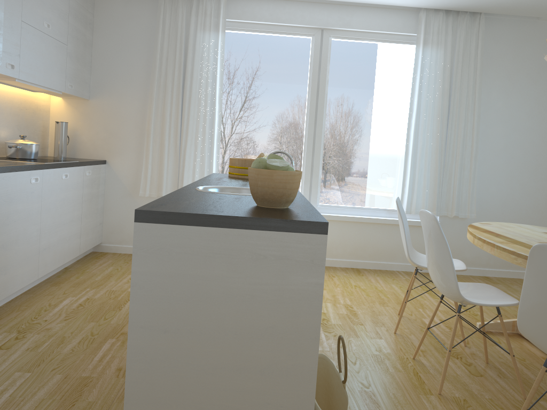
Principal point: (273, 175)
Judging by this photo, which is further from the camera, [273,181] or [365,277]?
[365,277]

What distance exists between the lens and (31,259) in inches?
133

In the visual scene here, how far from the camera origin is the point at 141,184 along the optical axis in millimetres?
4782

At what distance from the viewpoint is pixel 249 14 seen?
15.8ft

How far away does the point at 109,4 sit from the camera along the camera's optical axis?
476 centimetres

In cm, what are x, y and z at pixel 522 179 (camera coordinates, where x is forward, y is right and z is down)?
(496, 261, 5)

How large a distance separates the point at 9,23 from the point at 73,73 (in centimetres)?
114

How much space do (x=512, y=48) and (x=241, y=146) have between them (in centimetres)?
298

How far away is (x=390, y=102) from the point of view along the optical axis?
4.98 metres

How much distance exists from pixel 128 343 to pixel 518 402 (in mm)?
1984

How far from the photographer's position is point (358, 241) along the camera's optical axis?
495 cm

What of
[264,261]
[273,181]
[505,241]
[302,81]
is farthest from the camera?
[302,81]

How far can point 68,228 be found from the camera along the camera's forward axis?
13.1 ft

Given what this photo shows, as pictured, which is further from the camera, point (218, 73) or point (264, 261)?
point (218, 73)

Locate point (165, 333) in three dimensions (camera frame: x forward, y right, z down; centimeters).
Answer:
(148, -34, 50)

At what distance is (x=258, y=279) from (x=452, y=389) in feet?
5.13

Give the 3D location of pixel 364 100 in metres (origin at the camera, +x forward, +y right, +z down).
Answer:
(4.97, 0.95, -0.78)

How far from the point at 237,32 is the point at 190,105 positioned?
3.04 feet

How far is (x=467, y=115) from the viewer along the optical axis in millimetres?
4858

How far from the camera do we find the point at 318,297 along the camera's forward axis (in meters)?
1.48

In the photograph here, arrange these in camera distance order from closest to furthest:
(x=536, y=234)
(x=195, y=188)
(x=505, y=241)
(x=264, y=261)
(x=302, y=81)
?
(x=264, y=261) < (x=195, y=188) < (x=505, y=241) < (x=536, y=234) < (x=302, y=81)

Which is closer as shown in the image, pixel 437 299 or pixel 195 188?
pixel 195 188

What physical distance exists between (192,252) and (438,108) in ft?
13.0
